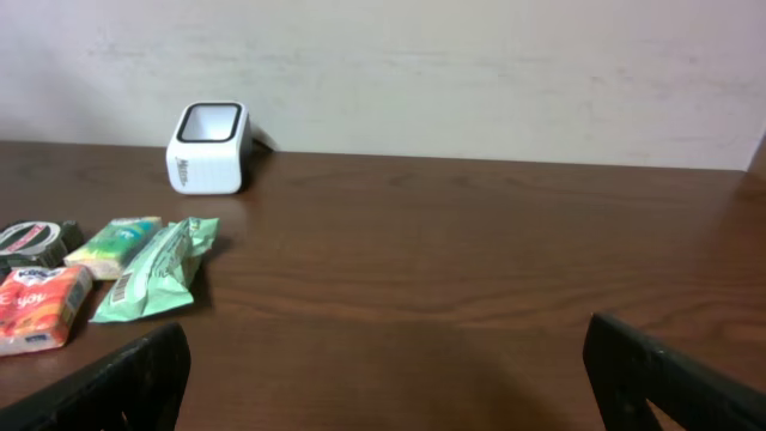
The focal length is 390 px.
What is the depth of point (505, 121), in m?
0.58
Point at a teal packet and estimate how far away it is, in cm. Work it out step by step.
Pixel: (150, 289)
Edges: (132, 320), (209, 219)
Span in the image = sqrt((209 - 132)^2 + (320 - 219)^2) = 127 px
True span: about 10.5 cm
Depth = focal length * true span / span in the image = 390 * 10.5 / 127 = 32.2 cm
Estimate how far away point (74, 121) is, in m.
0.61
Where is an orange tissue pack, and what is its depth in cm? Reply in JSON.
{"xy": [43, 292], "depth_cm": 29.6}
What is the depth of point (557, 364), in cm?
28.5
